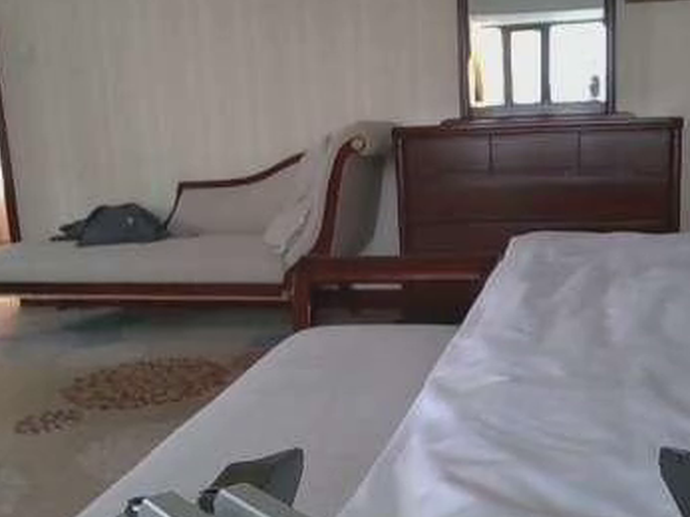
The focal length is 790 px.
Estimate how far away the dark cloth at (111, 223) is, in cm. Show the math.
Actual size ≈ 50.5 cm
Edges: (59, 227), (161, 221)
Size in the image = √((161 − 59)² + (227 − 221)²) = 102 px
Depth = focal length × actual size / size in the image = 790 × 50.5 / 102 = 391.1 cm
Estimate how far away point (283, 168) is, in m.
3.632
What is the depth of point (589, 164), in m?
3.088
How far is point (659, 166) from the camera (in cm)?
305.2
